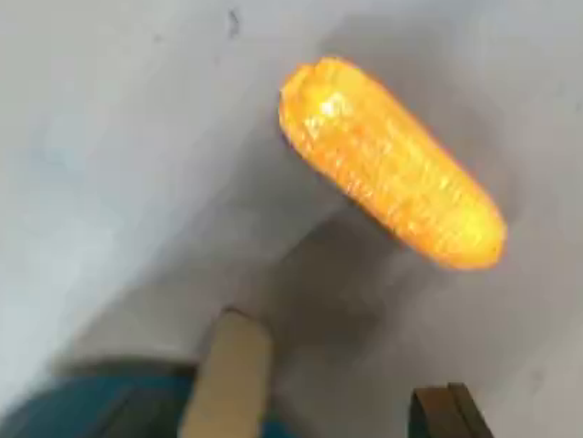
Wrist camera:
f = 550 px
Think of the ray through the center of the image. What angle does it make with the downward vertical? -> 24°
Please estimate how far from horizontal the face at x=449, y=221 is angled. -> 11°
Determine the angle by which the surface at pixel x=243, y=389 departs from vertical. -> 0°
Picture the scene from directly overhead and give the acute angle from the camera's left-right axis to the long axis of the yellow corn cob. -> 42°
